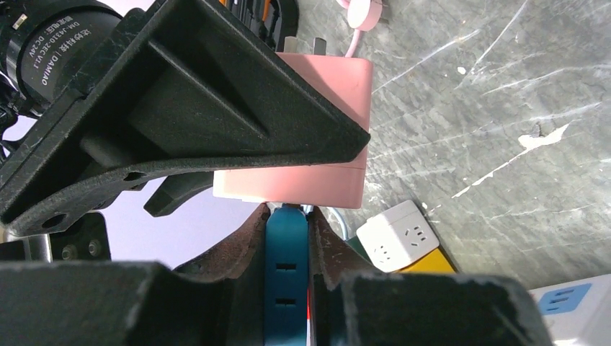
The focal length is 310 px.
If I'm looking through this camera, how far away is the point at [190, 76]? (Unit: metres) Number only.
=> 0.105
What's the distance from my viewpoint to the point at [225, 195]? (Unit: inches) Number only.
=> 4.7
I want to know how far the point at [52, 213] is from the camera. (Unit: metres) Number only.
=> 0.101
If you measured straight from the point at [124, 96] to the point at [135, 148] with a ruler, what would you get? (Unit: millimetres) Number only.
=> 17
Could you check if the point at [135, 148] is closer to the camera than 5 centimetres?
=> No.
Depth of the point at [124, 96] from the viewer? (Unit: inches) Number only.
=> 4.1
